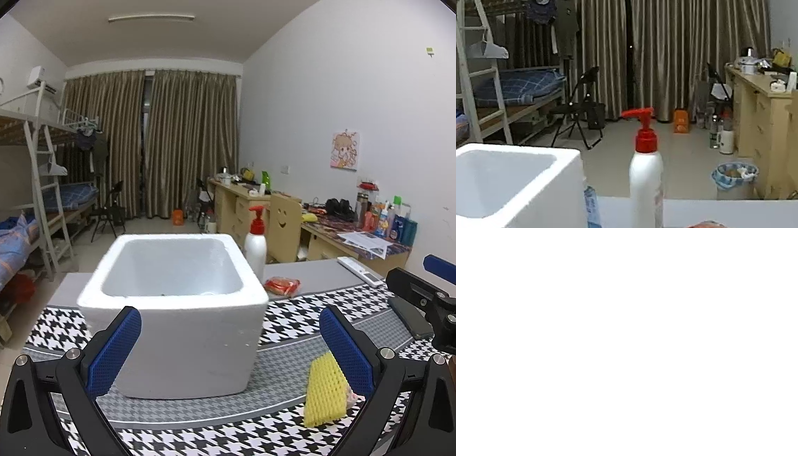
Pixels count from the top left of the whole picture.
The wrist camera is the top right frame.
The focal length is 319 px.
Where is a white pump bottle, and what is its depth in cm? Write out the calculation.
Position in the image: (647, 187)
Endpoints: (629, 184), (663, 182)
Size in the image = sqrt((663 - 629)^2 + (184 - 182)^2) = 34 px
Physical size: about 4.4 cm
Distance = focal length * physical size / size in the image = 319 * 4.4 / 34 = 41.3 cm
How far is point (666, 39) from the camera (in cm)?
366.2
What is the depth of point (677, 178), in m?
2.411
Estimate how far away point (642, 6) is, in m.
3.576
